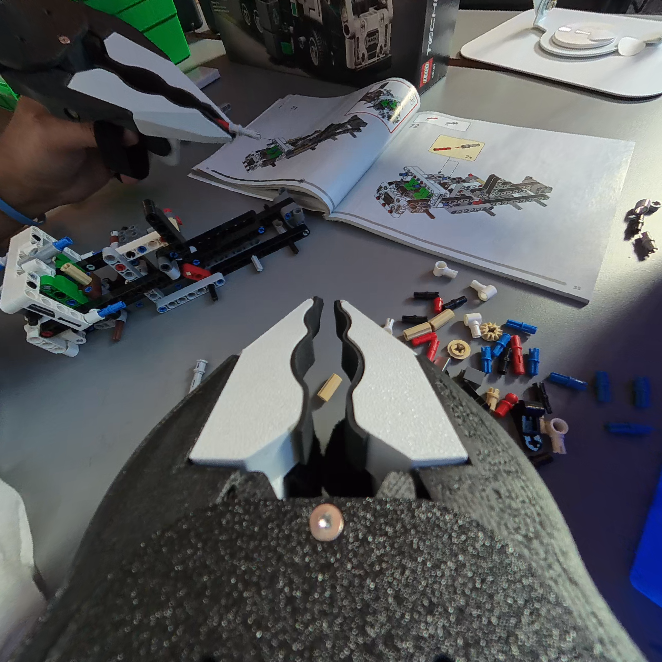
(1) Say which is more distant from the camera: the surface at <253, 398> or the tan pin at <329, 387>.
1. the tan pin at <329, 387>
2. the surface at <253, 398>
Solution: 1
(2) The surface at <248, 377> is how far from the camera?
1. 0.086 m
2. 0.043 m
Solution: 1
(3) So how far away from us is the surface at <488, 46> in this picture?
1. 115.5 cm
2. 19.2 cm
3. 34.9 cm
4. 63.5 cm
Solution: 3
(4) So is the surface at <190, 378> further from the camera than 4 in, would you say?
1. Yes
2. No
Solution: 1
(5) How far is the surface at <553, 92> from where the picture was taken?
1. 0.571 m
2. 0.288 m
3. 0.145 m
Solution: 2
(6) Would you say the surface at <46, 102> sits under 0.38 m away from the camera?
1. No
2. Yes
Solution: 2
